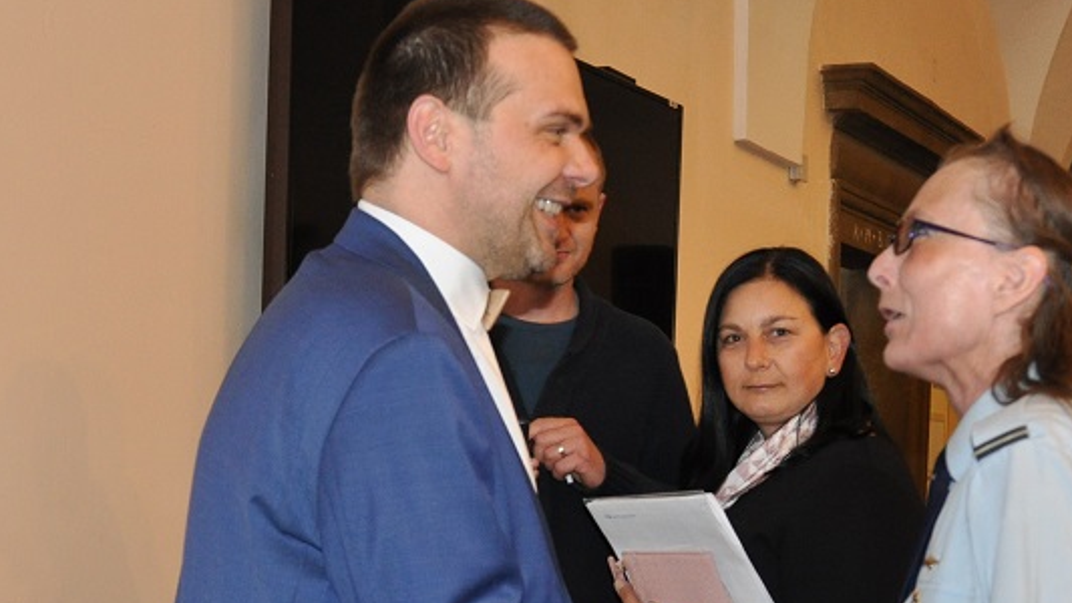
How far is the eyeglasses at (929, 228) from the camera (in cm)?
192.8
